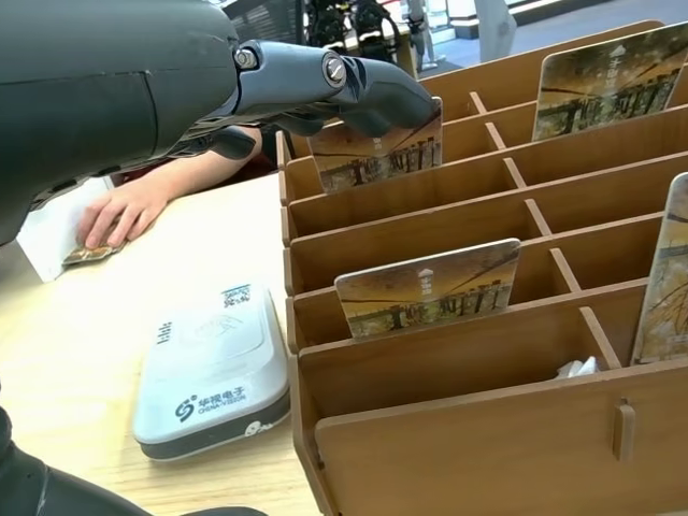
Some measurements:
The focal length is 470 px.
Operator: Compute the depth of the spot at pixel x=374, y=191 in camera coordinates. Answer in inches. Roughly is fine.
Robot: 7
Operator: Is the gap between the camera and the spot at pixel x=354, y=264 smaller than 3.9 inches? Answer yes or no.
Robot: No.
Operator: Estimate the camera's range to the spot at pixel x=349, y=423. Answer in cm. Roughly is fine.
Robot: 13
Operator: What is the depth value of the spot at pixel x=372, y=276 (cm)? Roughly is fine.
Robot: 12
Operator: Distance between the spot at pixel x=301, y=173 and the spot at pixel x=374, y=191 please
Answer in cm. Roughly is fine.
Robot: 4
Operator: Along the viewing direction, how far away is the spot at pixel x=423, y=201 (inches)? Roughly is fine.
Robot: 7
